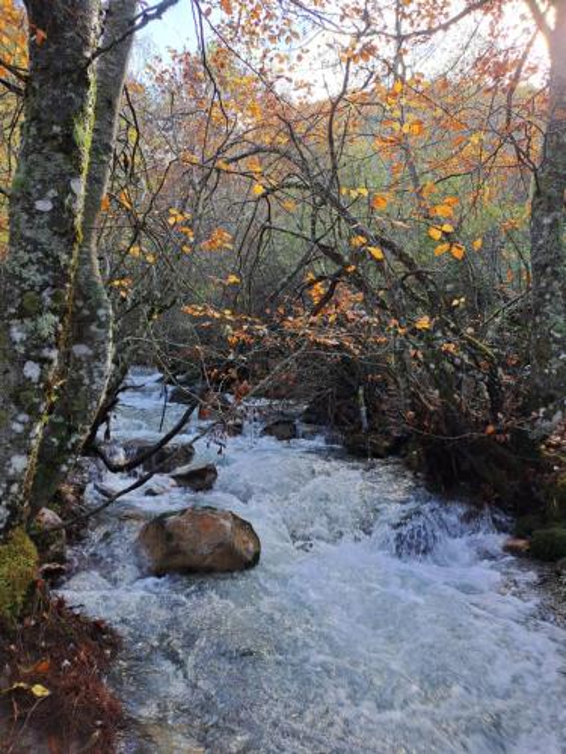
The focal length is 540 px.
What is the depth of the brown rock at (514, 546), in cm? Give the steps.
Opposite edges: (503, 545), (529, 546)
Actual size ≈ 32.6 cm
Apparent size = √((529 − 503)² + (546 − 545)²) = 26 px
Depth = focal length × actual size / apparent size = 540 × 32.6 / 26 = 677.1 cm
